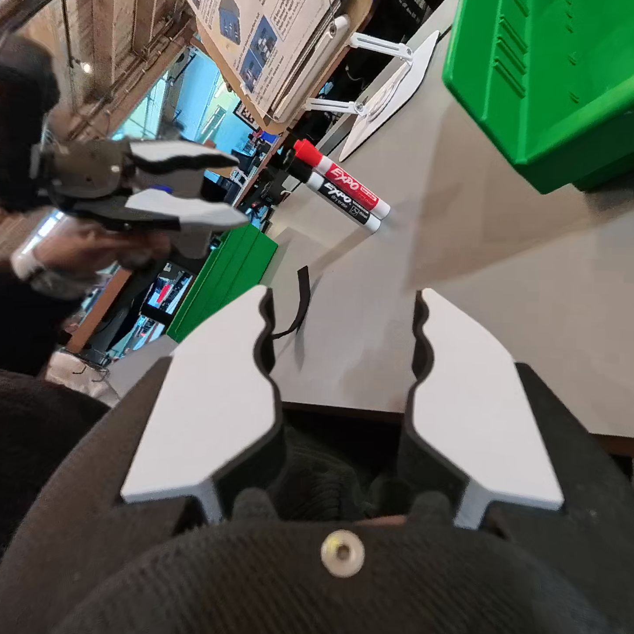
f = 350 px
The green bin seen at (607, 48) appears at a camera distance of 0.211 m.
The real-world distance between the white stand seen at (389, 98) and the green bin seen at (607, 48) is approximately 0.420 m.
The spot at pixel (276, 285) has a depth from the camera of 0.647 m.
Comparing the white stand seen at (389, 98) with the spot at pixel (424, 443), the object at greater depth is the white stand seen at (389, 98).
